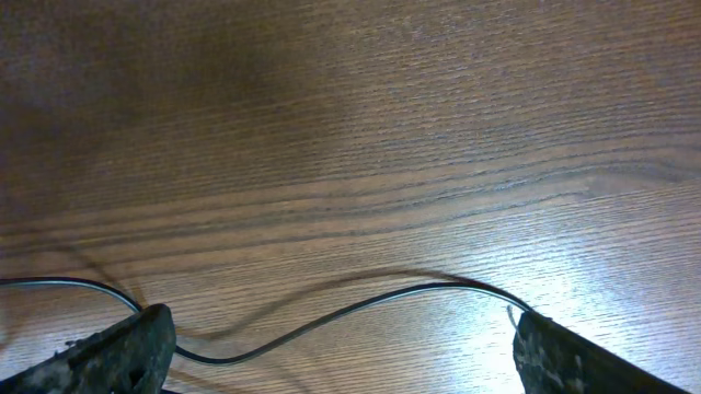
Q1. Distance of the surface at [376, 93] from camera < 300 mm? Reply YES or NO.
A1. YES

Q2. Distance of the surface at [406, 255] from camera < 300 mm? Reply YES or NO.
A2. YES

Q3. Distance of the surface at [135, 222] from camera < 230 mm? Reply YES or NO.
A3. YES

Q4. Distance of the surface at [38, 95] from camera < 300 mm? Reply YES or NO.
A4. YES

Q5. Distance of the surface at [121, 366] from camera < 40 mm? Reply YES or NO.
A5. NO

Q6. Distance of the surface at [254, 135] from camera < 200 mm? Reply YES or NO.
A6. YES

